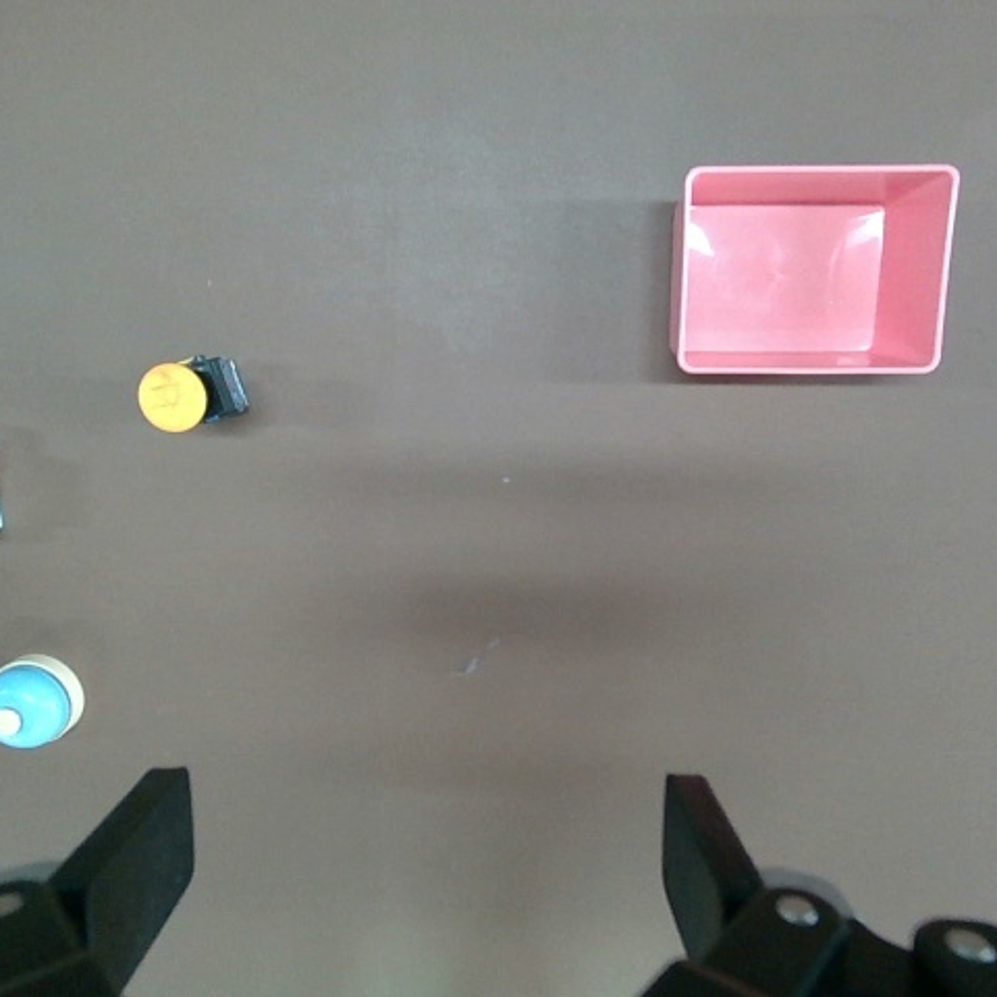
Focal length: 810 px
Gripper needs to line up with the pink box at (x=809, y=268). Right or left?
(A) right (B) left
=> (A) right
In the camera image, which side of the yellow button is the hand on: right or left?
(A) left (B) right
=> (B) right
